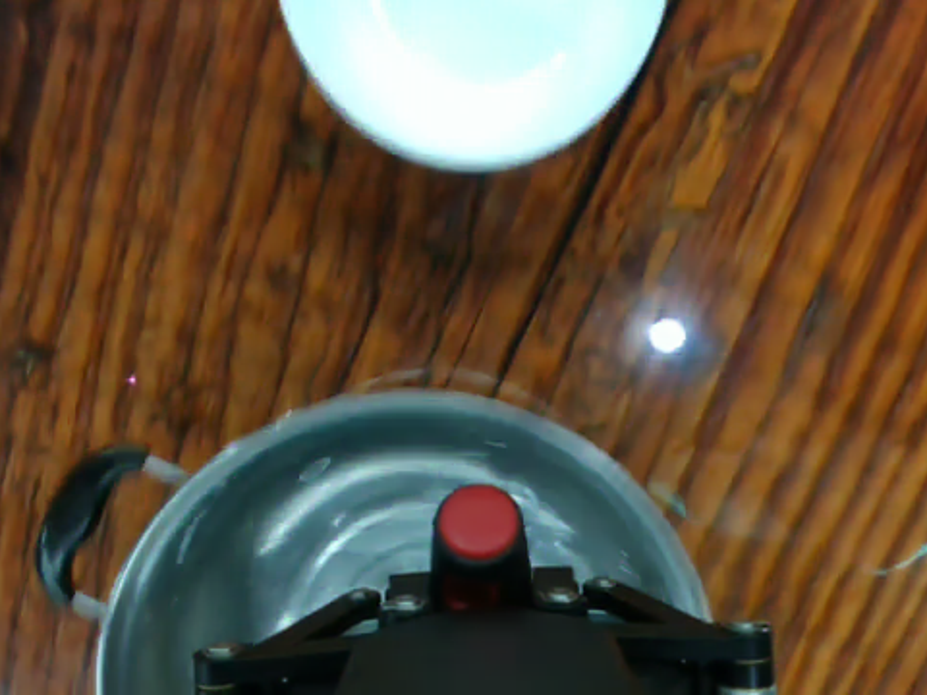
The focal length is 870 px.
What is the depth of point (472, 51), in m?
0.408
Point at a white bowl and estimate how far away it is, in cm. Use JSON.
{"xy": [474, 80], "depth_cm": 41.0}
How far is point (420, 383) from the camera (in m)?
0.451
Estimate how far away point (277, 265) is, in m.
0.437
